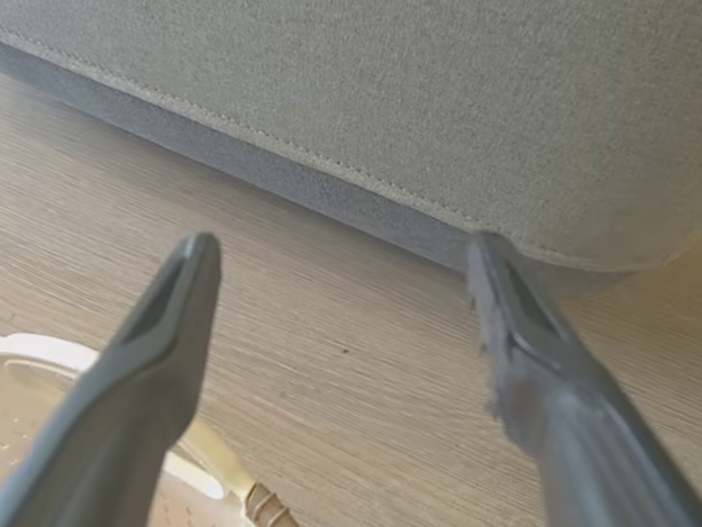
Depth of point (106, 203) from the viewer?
47.8 cm.
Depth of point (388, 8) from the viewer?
26.8 cm.
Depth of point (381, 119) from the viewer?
31.7 cm.
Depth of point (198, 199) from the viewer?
49.0 cm.
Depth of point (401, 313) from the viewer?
45.5 cm.
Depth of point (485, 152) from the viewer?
30.6 cm.
